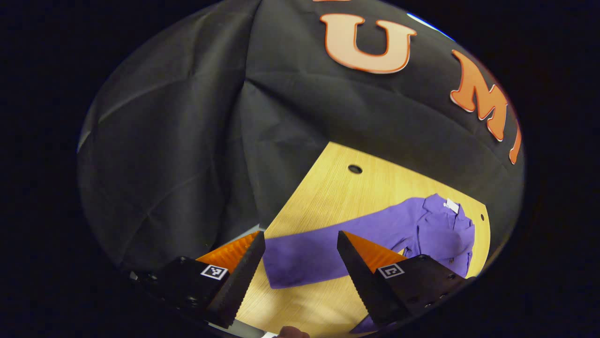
Between the wooden table at 338,193 and pixel 249,85, the distance is 67.0 centimeters.
The depth at the wooden table at 338,193 is 44.2 centimeters.
The distance of pixel 205,107 from pixel 284,153 is about 49.1 centimeters.
Pixel 266,216 is at a depth of 103.3 centimeters.
From the lens, pixel 284,153 is about 80.9 centimeters away.
Pixel 243,145 sits 74.2 centimeters from the camera.
